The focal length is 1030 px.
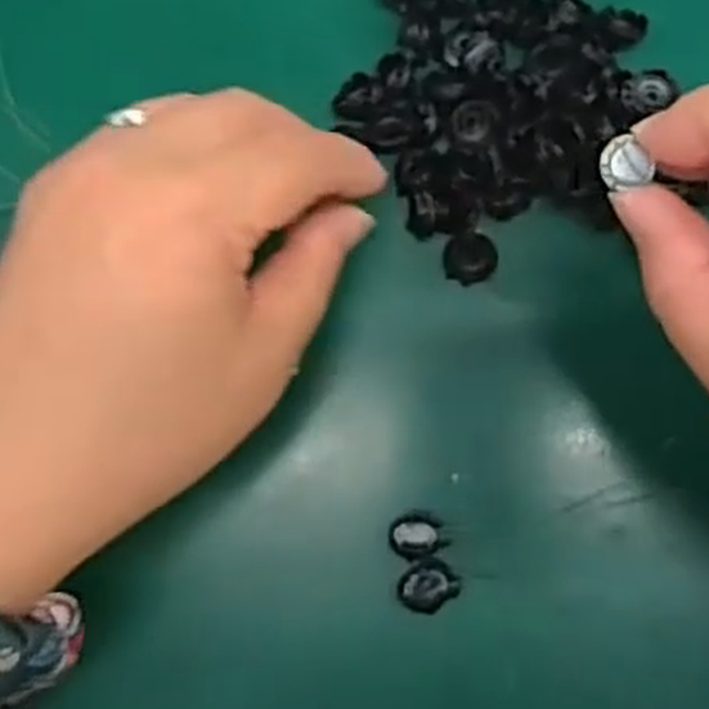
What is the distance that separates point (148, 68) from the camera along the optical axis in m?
0.33

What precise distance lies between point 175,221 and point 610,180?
0.09 metres

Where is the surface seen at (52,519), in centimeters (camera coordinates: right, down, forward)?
(-6.4, 3.5, 23.3)

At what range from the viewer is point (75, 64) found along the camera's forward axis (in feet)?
1.07

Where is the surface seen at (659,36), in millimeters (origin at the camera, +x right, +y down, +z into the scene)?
(97, -102, 313)

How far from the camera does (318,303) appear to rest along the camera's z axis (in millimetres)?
266

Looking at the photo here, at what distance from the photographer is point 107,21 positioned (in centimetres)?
32.8

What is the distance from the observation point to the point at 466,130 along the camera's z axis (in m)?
0.31

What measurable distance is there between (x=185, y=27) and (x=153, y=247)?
13.6cm

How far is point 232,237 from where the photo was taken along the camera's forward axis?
0.752ft

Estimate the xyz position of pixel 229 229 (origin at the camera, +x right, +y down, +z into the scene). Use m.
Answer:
(-0.027, -0.028, 0.229)

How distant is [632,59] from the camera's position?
1.025 ft

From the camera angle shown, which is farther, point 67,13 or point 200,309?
point 67,13

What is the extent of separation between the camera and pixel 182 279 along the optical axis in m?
0.22

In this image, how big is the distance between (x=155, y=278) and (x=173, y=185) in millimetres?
21

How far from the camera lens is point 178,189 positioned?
22.5cm

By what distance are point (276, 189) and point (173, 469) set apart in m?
0.07

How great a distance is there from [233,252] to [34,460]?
0.06 metres

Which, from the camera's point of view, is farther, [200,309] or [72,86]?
[72,86]

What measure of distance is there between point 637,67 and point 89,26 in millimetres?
174
